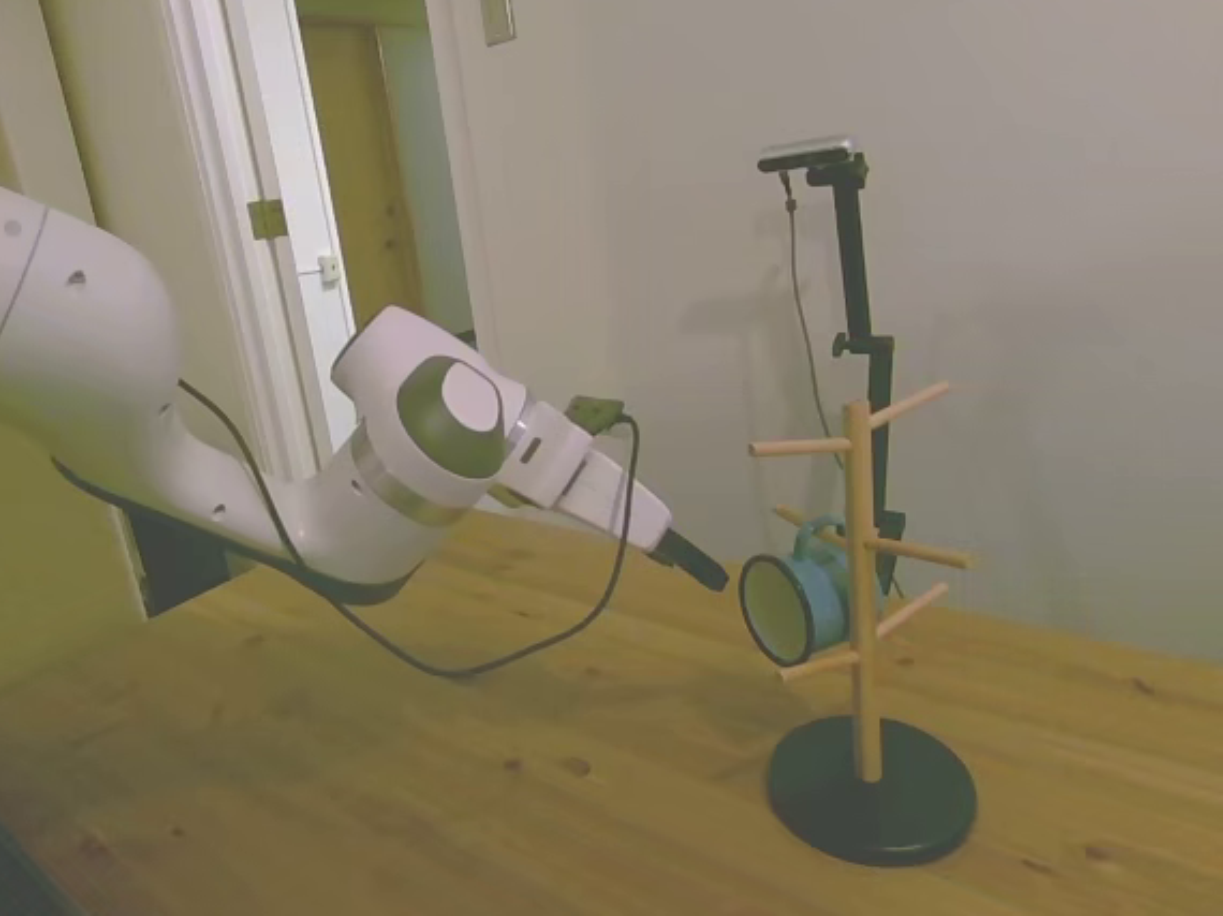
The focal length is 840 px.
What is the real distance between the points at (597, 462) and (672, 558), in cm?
11.6
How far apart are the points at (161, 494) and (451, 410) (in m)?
0.18
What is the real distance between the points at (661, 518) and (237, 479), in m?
0.29
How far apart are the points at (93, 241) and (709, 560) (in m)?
0.49
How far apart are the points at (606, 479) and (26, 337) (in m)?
0.36
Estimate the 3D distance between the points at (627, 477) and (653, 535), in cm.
4.6
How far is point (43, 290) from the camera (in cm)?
39.2
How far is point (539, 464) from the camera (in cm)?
60.5
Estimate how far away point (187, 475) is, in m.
0.51
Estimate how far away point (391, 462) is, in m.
0.53
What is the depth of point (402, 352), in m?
0.59
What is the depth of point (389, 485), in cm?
53.5
